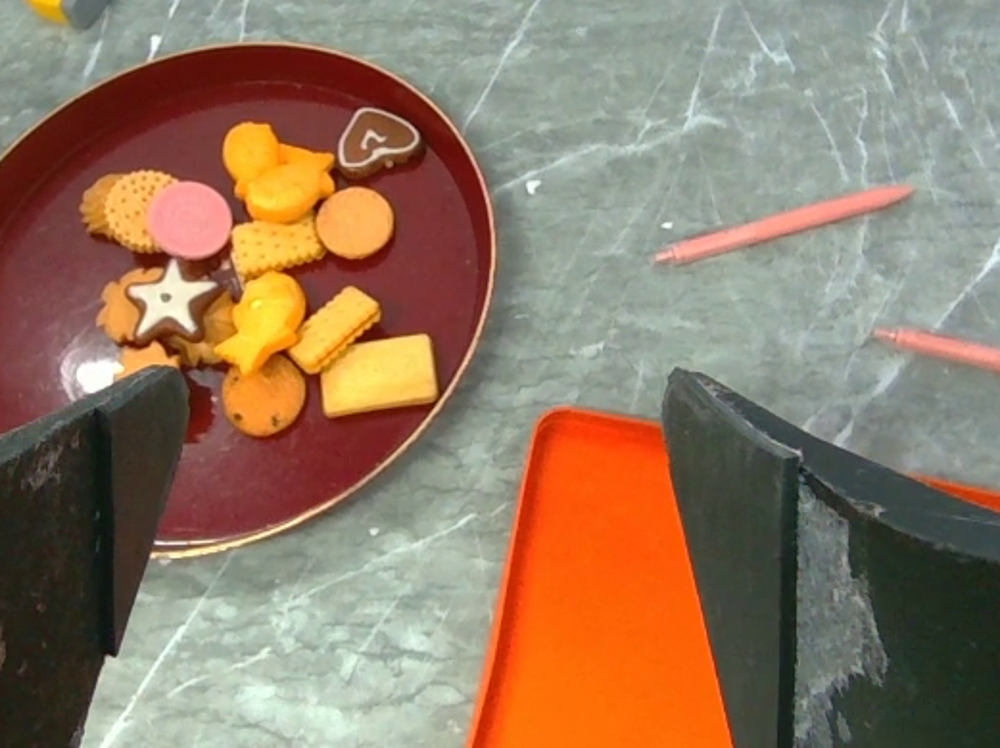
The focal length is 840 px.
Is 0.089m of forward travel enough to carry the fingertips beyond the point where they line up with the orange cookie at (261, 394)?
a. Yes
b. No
b
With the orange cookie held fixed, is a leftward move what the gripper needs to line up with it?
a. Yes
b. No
a
